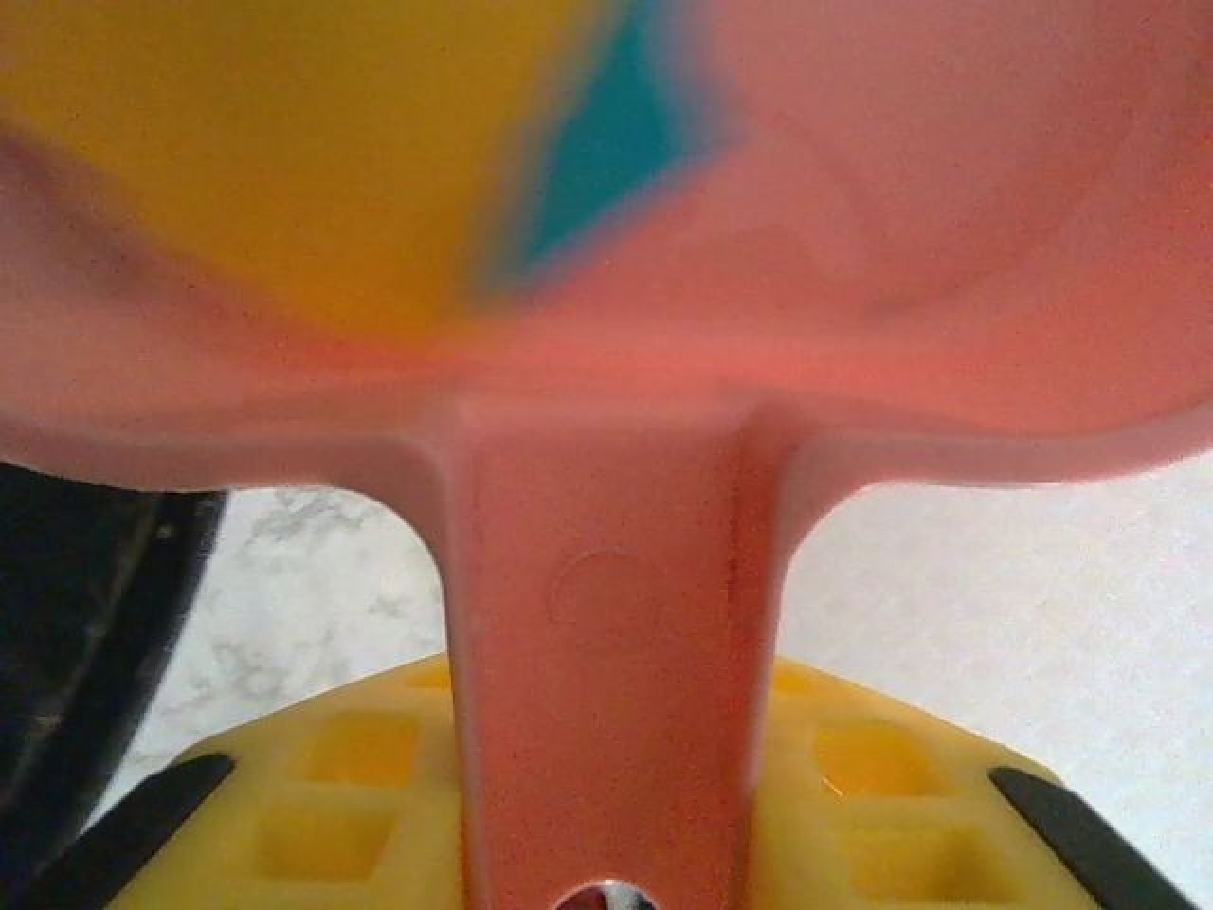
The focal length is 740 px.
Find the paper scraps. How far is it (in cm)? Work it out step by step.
Position in the image: (285, 173)
Opposite edges: (93, 166), (668, 166)
Size in pixels = 668 - 93 = 575 px
Actual size: about 5.9 cm
Distance = focal length * actual size / size in pixels = 740 * 5.9 / 575 = 7.6 cm
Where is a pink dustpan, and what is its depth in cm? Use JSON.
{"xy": [948, 283], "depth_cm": 7.8}
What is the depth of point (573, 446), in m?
0.060
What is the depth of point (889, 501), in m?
0.827
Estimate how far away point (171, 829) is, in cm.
6.1
